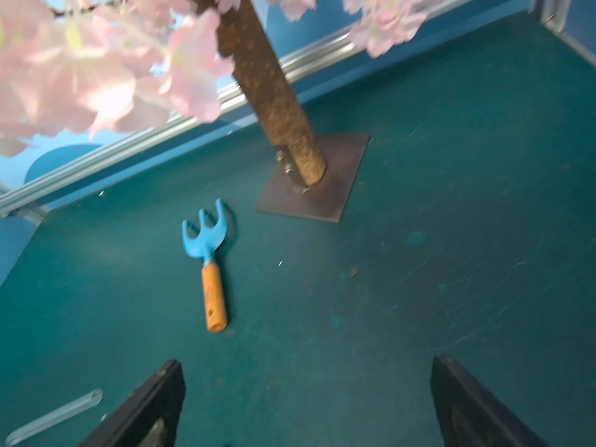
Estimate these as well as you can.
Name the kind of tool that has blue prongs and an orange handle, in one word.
Fork
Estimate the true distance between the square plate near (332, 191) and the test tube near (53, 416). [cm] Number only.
46
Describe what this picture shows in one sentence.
A small garden fork with blue prongs and an orange handle lies on a dark green surface near a brown post with a square metal base, with pink blossoms overhead, a pale stick-like object at the lower left and two dark gripper fingers at the bottom edge.
